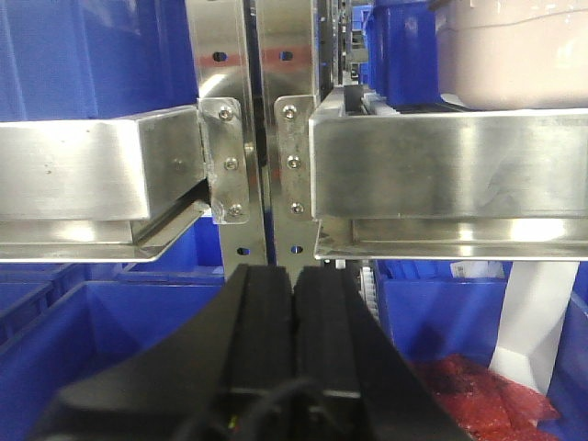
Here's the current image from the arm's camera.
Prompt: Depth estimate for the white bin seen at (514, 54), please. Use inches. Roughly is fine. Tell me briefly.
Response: Around 20 in.

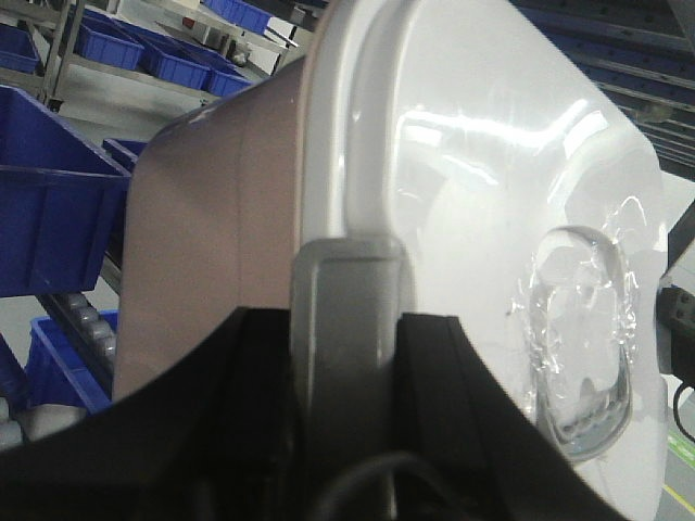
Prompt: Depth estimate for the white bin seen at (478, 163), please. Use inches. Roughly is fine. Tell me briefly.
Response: Around 6 in.

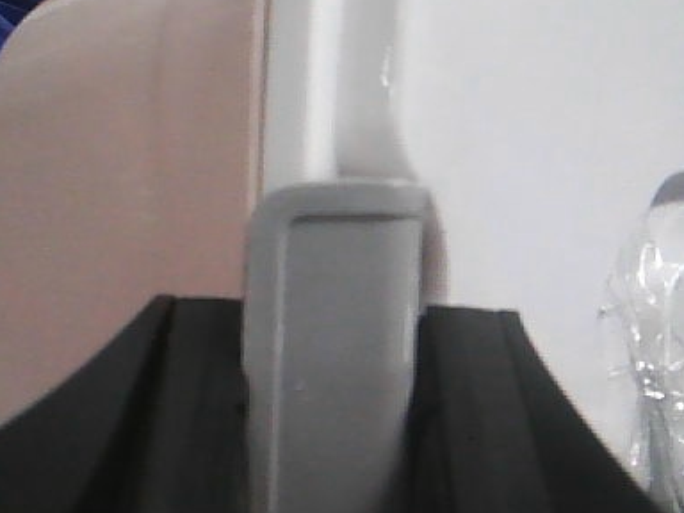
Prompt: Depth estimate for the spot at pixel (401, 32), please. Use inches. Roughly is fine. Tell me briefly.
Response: Around 5 in.

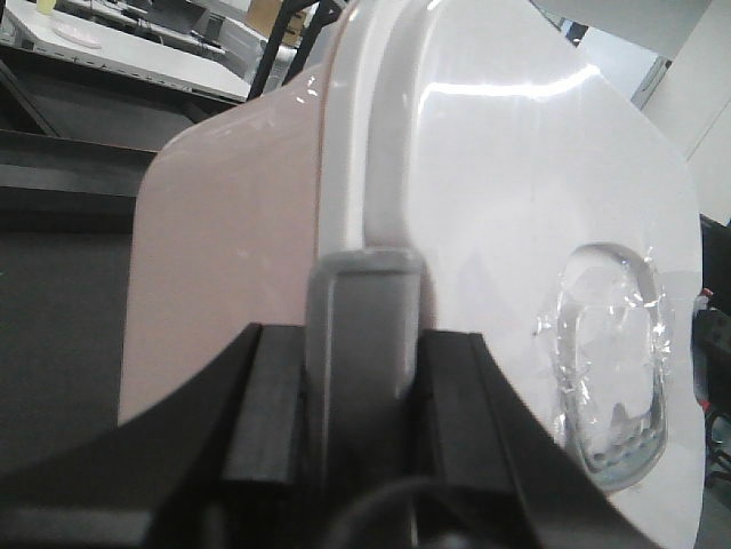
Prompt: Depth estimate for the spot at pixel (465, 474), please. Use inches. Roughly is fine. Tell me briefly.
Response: Around 3 in.

